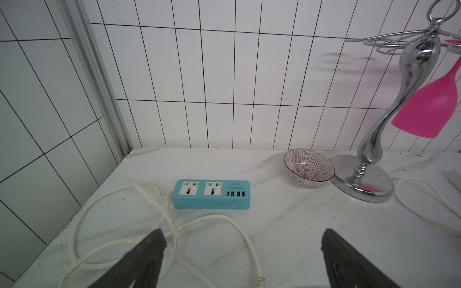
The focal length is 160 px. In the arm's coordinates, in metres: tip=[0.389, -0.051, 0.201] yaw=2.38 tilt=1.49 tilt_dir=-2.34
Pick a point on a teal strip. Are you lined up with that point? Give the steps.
Teal strip: pixel (212, 193)
Spot straight below the gripper: below the picture
Offset right in the picture ≈ -0.043 m
Offset up in the picture ≈ 0.176 m
Picture right, in the arm's axes = (cos(yaw), sin(yaw)) = (cos(2.38), sin(2.38)) = (-0.724, 0.690)
Picture up, in the arm's axes = (-sin(yaw), cos(yaw)) = (-0.690, -0.724)
Move = offset right · picture right + offset up · picture up = -0.043 · (-0.724, 0.690) + 0.176 · (-0.690, -0.724) = (-0.090, -0.157) m
New position = tip + move = (0.389, -0.051) + (-0.090, -0.157) = (0.299, -0.208) m
Distance to move = √((-0.090)² + (-0.157)²) = 0.181 m
Lined up (within 0.02 m)? 0.181 ≥ 0.02, so no
